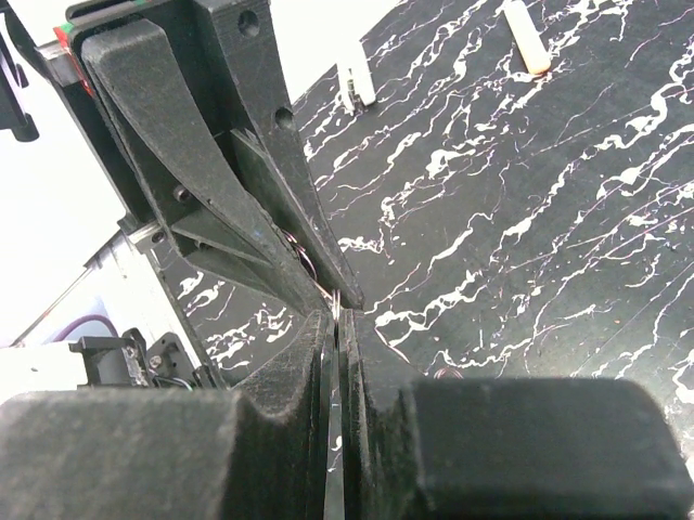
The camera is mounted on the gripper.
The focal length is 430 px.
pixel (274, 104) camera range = 15.1 cm.
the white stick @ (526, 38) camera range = 49.8 cm.
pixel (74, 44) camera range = 11.7 cm.
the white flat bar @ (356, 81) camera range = 56.3 cm.
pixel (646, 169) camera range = 39.6 cm.
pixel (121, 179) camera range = 16.8 cm.
